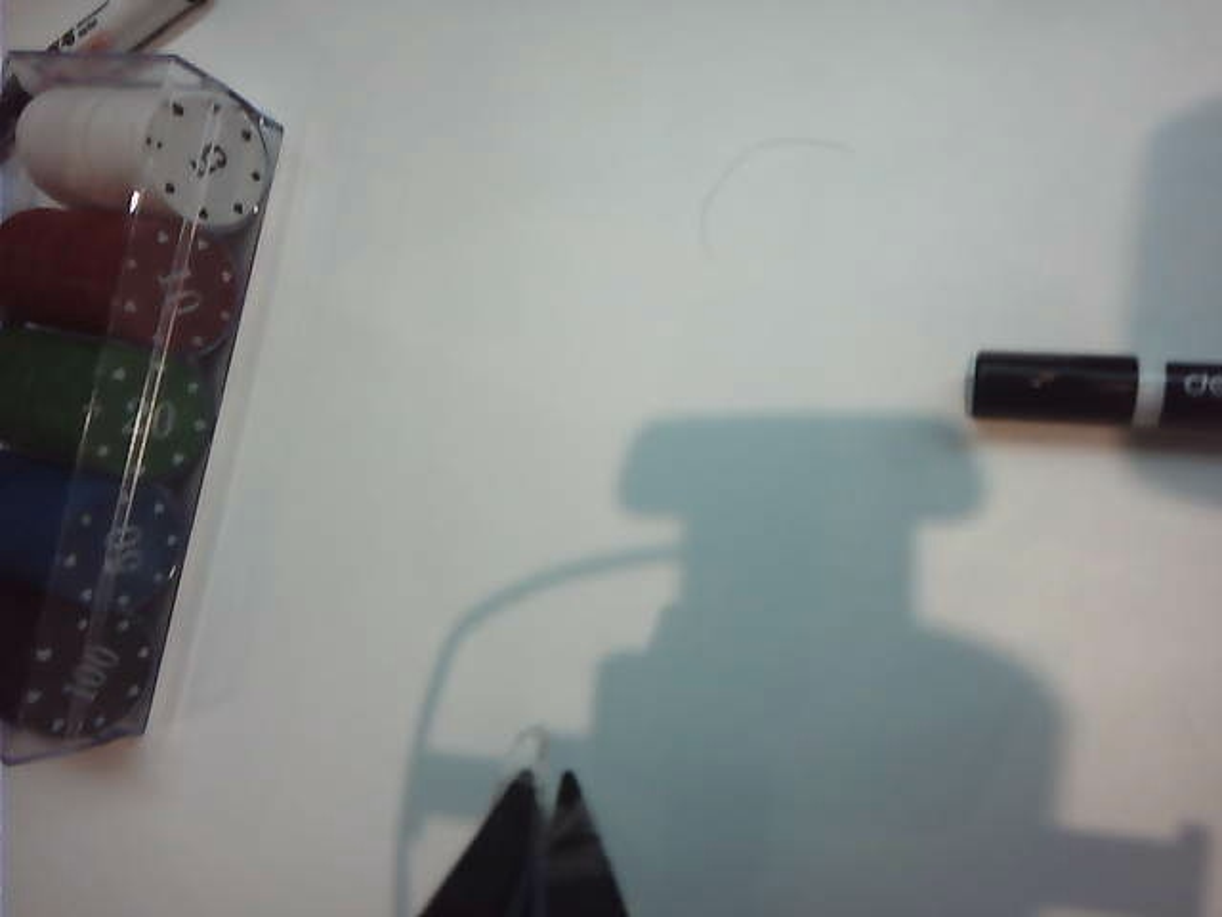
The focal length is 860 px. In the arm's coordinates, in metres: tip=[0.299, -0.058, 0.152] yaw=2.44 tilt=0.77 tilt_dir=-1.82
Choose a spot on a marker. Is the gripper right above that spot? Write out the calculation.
Marker: at (1054, 384)
Where the gripper would land: (784, 707)
Error right in the image ≈ 0.060 m
Error up in the image ≈ 0.069 m
Image right, in the arm's axes = (cos(yaw), sin(yaw)) = (cos(2.44), sin(2.44)) = (-0.764, 0.645)
Image up, in the arm's axes = (-sin(yaw), cos(yaw)) = (-0.645, -0.764)
Move = error right × image right + error up × image up = 0.060 × (-0.764, 0.645) + 0.069 × (-0.645, -0.764) = (-0.090, -0.014) m
Goal = tip + move = (0.299, -0.058) + (-0.090, -0.014) = (0.209, -0.072) m
Length of the move = √((-0.090)² + (-0.014)²) = 0.091 m
Lined up (within 0.02 m)? 0.091 ≥ 0.02, so no
